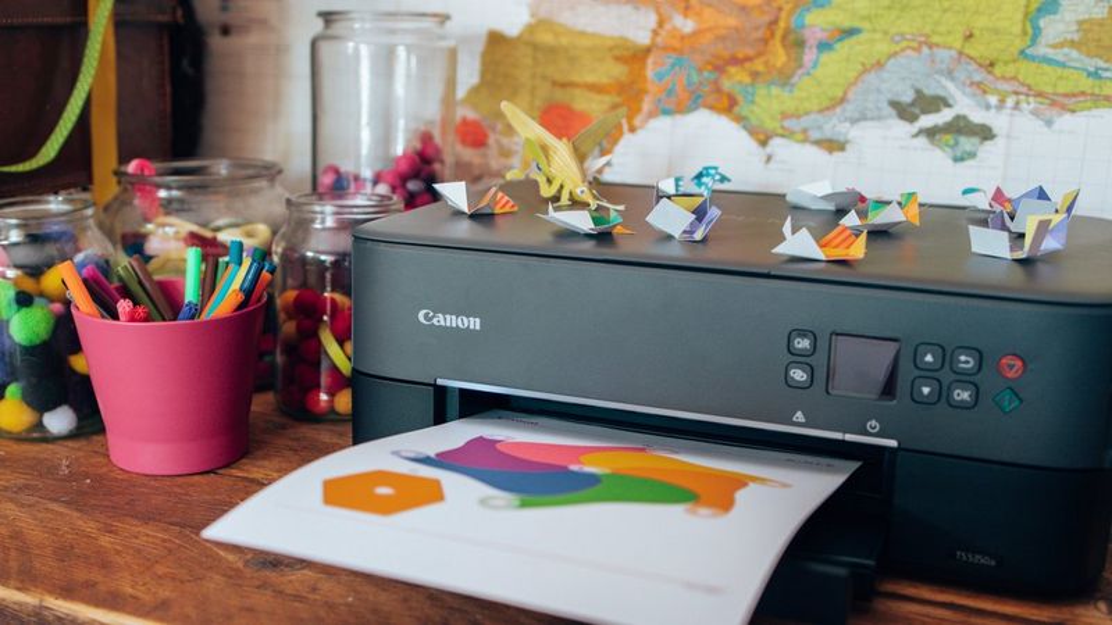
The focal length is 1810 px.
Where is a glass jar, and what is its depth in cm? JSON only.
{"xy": [199, 217], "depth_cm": 141.9}
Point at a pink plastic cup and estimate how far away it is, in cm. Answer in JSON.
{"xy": [174, 388], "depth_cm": 121.6}
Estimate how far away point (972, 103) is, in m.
1.391
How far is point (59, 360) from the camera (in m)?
1.284
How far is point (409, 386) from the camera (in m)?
1.157
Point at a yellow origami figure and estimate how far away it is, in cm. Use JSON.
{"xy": [562, 157], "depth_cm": 129.8}
